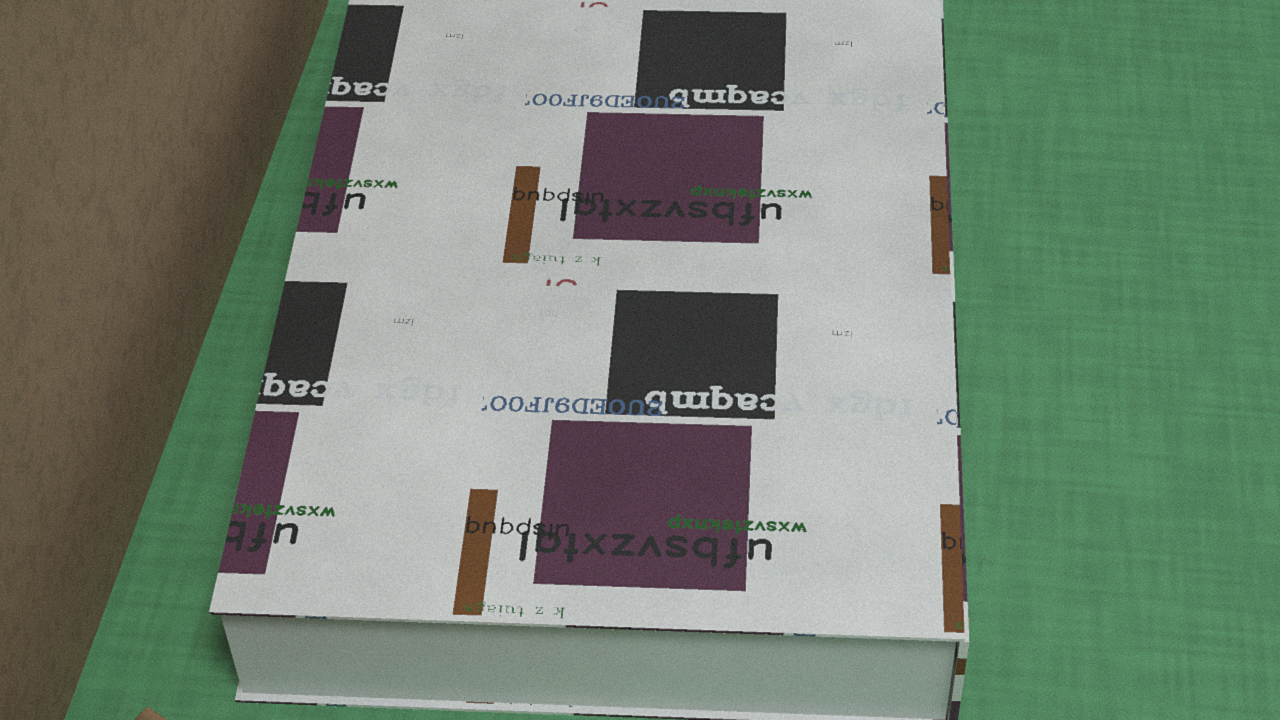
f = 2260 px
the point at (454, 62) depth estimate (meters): 0.610
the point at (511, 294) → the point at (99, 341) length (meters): 0.100
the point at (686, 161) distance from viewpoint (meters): 0.582
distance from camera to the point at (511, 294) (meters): 0.552
